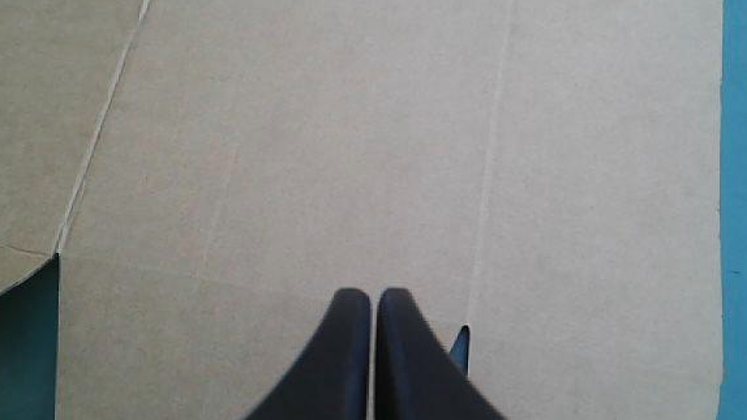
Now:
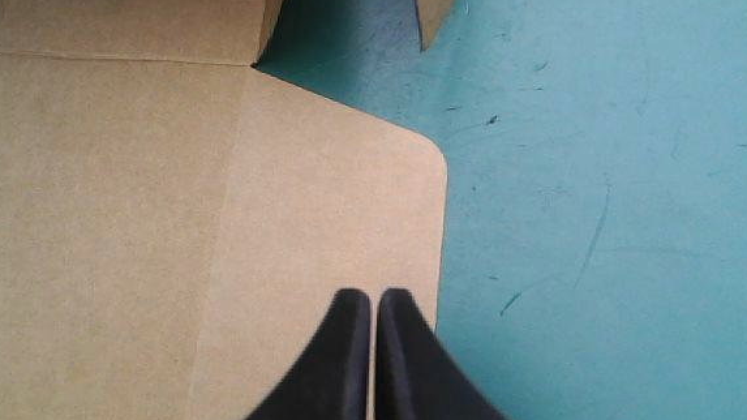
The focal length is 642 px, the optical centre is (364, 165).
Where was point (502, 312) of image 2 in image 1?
out of view
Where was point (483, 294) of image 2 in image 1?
hidden
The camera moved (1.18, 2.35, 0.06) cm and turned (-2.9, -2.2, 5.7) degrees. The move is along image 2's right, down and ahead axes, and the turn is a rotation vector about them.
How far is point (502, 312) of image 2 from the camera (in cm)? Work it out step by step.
In image 1: out of view, so can't triangulate
Depth by eye ≈ 26.2 cm
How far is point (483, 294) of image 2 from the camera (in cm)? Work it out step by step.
In image 1: hidden, so can't triangulate
Depth by eye ≈ 26.4 cm
